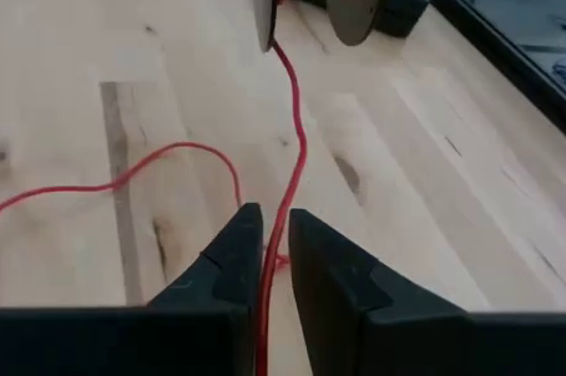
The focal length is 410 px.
the round black reel located at [354, 8] lateral offset from jaws: 3 cm to the right
forward gap from the fingertips along the tool axis to the round black reel located at [354, 8]: 6 cm
required vertical end effector shift to the round black reel located at [354, 8], wrist frame: 5 cm up
